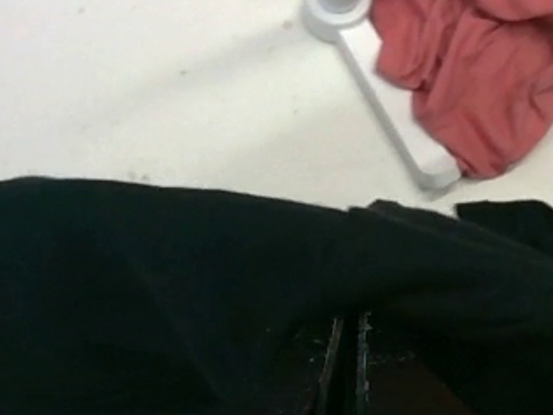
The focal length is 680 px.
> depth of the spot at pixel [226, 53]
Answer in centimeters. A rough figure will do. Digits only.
61
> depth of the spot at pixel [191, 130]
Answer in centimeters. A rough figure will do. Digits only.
59
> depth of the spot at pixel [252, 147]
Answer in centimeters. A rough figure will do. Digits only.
58
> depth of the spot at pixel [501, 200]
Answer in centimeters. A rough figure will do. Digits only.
55
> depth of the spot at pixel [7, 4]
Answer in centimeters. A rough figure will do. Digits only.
64
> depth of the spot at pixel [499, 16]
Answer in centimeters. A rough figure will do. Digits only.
55
